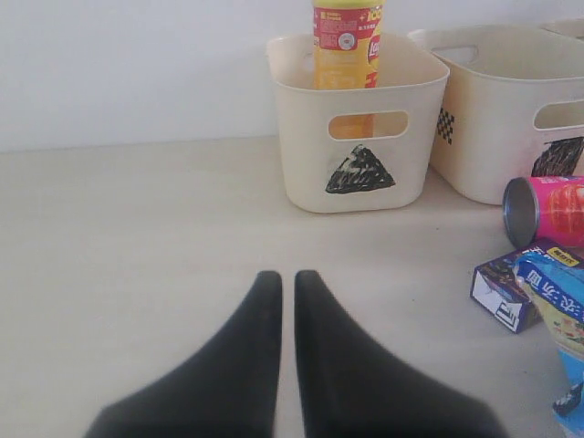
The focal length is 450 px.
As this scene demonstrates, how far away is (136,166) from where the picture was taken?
0.603 meters

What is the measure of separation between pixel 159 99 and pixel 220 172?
15.1cm

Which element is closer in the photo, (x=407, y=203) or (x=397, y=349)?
(x=397, y=349)

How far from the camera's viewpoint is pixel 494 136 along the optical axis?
44.0 centimetres

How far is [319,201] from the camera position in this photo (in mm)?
481

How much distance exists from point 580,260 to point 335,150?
8.90 inches

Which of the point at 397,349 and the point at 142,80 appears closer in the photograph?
the point at 397,349

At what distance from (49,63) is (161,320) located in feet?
1.376

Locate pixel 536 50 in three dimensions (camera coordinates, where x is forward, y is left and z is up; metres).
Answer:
(0.571, -0.309, 0.186)

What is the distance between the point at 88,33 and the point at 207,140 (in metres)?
0.205

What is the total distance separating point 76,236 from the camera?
47.1cm

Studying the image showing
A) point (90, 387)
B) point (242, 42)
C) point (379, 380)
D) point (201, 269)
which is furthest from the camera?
point (242, 42)

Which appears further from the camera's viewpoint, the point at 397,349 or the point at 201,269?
the point at 201,269

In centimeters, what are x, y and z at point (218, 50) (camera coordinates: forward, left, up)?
(60.9, 9.6, 20.0)

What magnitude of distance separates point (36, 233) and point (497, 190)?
488 mm

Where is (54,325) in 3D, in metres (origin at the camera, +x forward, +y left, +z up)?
(0.369, 0.191, -0.103)

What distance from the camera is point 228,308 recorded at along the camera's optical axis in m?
0.379

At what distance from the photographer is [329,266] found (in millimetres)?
422

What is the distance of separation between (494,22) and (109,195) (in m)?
0.551

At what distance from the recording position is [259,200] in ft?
1.723

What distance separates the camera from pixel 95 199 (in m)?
0.534

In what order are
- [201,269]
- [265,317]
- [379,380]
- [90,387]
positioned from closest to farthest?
[379,380] < [265,317] < [90,387] < [201,269]

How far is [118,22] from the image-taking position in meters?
0.580
